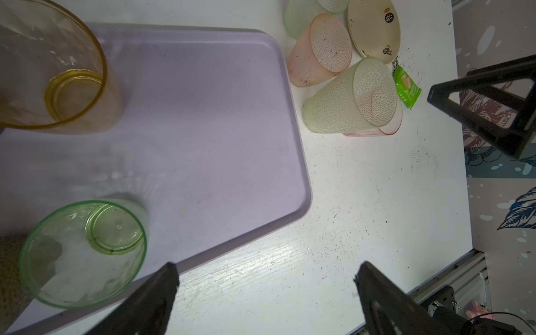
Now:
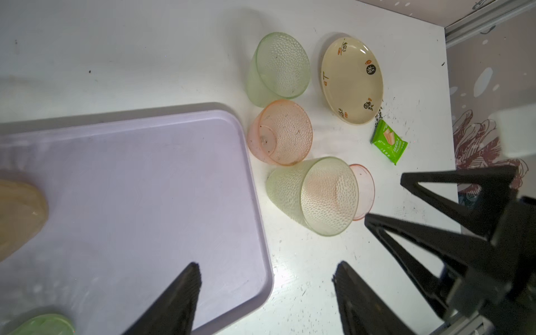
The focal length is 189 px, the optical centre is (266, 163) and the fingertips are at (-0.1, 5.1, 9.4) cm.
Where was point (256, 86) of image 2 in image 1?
[298, 5]
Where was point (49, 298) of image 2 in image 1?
[125, 185]
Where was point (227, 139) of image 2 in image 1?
[269, 64]
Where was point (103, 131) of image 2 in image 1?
[166, 40]
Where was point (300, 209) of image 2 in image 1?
[353, 103]
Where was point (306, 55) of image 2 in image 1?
out of view
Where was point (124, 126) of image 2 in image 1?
[183, 36]
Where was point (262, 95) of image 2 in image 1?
[304, 13]
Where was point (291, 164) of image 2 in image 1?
[336, 74]
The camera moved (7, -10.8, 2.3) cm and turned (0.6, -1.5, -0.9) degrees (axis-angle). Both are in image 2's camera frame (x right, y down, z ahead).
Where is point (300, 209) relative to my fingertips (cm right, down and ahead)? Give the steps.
In image 1: (353, 103)
Lens distortion: small
Without the rotation = (353, 103) rotated by (-0.6, 1.5, 0.9) degrees = (360, 106)
Disparity in y = 106 - 209 = -103 px
Pixels from centre = 106 - 163 = -57 px
Depth = (focal length × move down - pixels from centre × move ahead) / disparity = (189 × (-10.8) - (-57) × 2.3) / (-103) = (-2041.2 - (-131.1)) / (-103) = -1910.1 / (-103) = 18.5 cm
Right of the camera ≈ 3.3 cm
Down from the camera ≈ 4.3 cm
From the fingertips = (right, down, depth) - fingertips = (3.3, 4.3, 18.5) - (-0.1, 5.1, 9.4) = (3.4, -0.8, 9.1) cm
If I closed now, would that point be between the fingertips? no
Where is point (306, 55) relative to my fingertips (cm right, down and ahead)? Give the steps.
In image 1: out of view, so can't triangulate
Estimated depth ≈ 23.3 cm
Right of the camera ≈ 4.8 cm
Down from the camera ≈ -12.4 cm
From the fingertips = (right, down, depth) - fingertips = (4.8, -12.4, 23.3) - (-0.1, 5.1, 9.4) = (4.9, -17.5, 13.9) cm
If I closed now, would that point be between the fingertips? no
